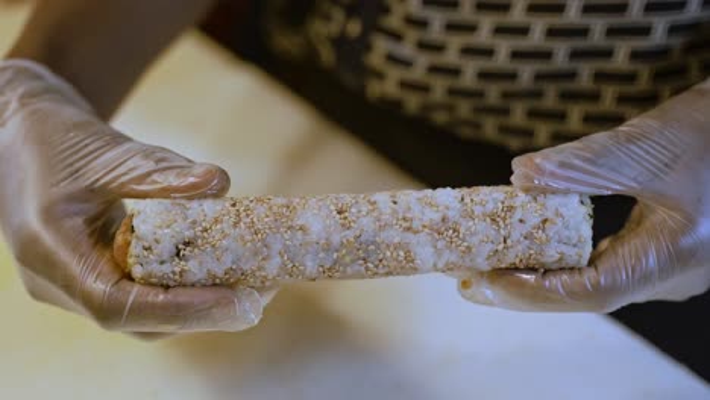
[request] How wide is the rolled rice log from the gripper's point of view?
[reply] about 1.3 inches
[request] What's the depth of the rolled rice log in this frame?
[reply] about 21.3 inches
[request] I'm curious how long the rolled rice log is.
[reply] about 7.8 inches
